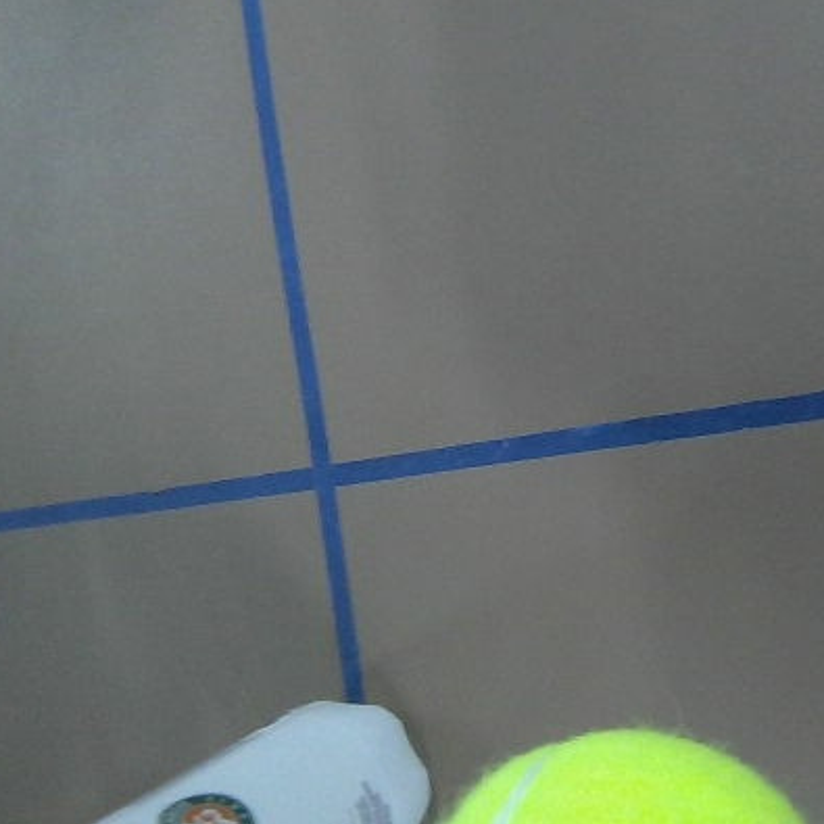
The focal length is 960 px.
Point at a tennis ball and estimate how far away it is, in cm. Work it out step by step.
Location: (606, 808)
Edges: (455, 810), (793, 810)
Span in pixels = 793 - 455 = 338 px
True span ~ 5.0 cm
Depth = focal length * true span / span in pixels = 960 * 5.0 / 338 = 14.2 cm
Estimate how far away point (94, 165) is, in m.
0.459
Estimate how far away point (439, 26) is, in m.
0.394
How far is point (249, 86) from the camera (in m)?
0.427
